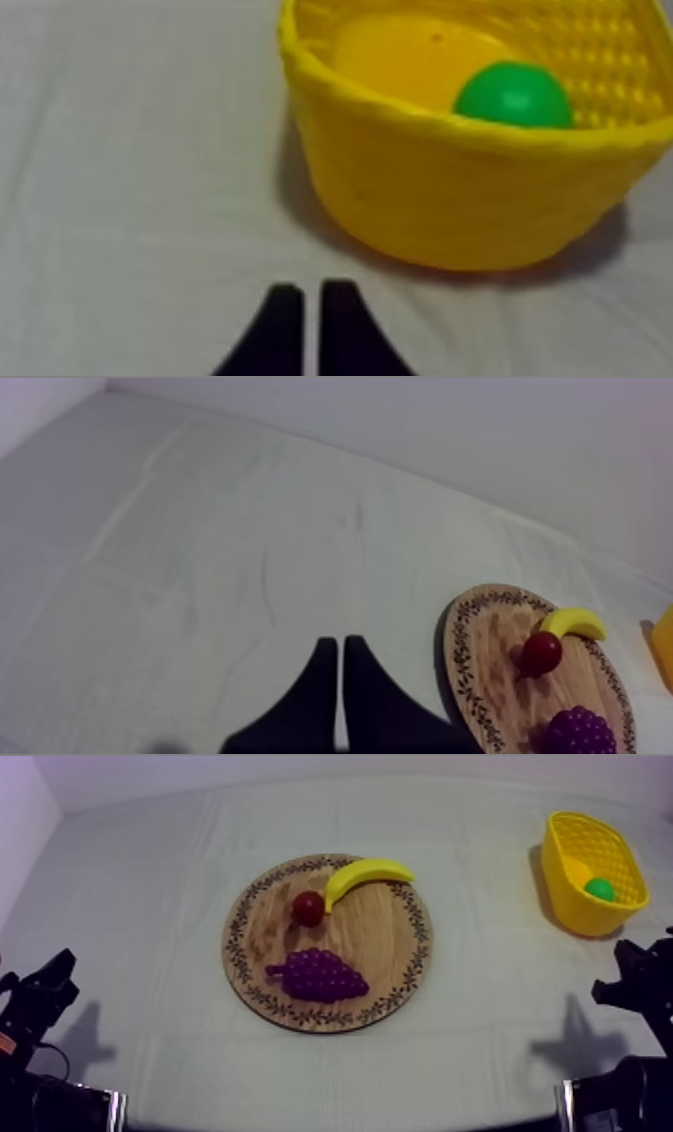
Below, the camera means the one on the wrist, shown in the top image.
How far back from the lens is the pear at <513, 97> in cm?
31.6
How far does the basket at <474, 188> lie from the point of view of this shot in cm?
26.4
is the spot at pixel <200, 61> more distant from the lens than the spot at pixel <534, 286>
Yes.
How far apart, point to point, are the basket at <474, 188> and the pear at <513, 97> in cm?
7.3
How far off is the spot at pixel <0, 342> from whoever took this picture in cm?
27.0
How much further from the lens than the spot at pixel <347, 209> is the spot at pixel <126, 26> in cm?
10.9
